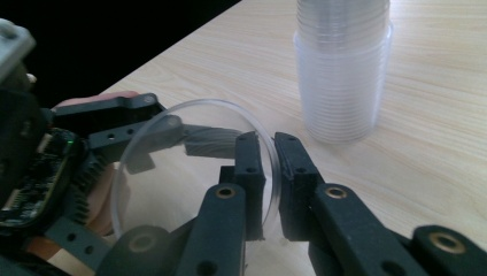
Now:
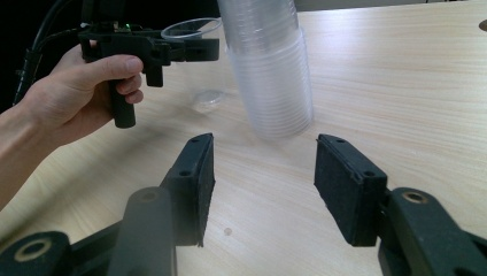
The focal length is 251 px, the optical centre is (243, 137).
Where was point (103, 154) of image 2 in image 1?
hidden
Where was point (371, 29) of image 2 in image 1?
[447, 18]
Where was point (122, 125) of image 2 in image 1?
hidden
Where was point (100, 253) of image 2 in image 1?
on the gripper
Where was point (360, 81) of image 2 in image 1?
[432, 82]
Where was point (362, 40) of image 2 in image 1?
[434, 32]
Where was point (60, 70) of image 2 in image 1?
moved
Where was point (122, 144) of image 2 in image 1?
hidden
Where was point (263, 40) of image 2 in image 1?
[344, 38]
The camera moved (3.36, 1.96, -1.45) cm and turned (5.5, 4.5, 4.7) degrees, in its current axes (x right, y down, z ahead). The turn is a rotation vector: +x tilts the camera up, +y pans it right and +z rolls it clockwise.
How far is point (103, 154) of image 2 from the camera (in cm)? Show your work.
Same point in image 1: hidden, so can't triangulate
Estimated depth ≈ 32.3 cm
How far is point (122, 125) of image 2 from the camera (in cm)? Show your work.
Same point in image 1: hidden, so can't triangulate
Estimated depth ≈ 28.9 cm
